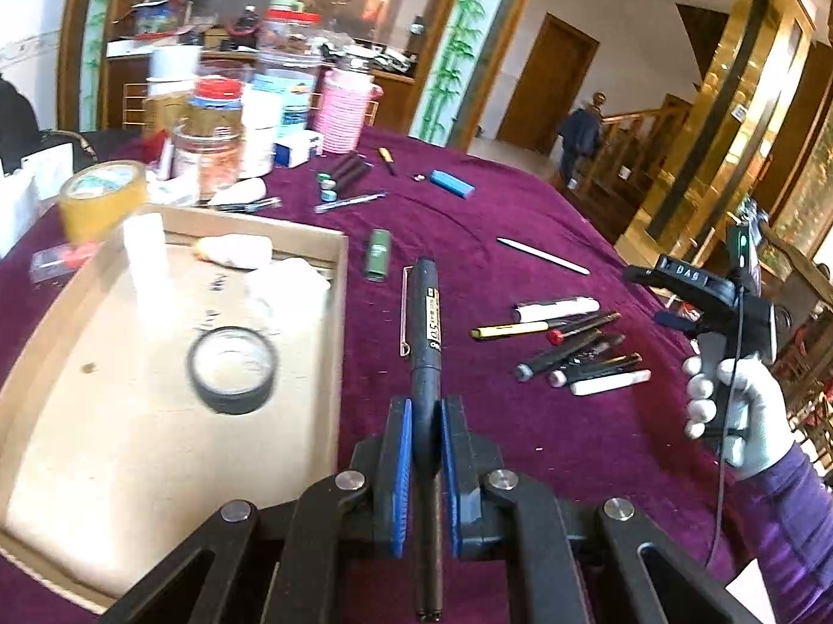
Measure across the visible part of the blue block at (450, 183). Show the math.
True size ≈ 7.7 cm
Endpoints: (430, 173), (471, 194)
Size in pixels = sqrt((471 - 430)^2 + (194 - 173)^2) = 46 px
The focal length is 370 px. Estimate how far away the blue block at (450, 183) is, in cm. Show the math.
Depth = focal length * true size / size in pixels = 370 * 7.7 / 46 = 61.9 cm
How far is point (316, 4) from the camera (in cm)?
99.3
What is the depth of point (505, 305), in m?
0.388
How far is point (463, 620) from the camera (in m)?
0.148
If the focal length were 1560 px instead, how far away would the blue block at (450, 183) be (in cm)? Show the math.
Depth = focal length * true size / size in pixels = 1560 * 7.7 / 46 = 261.1 cm
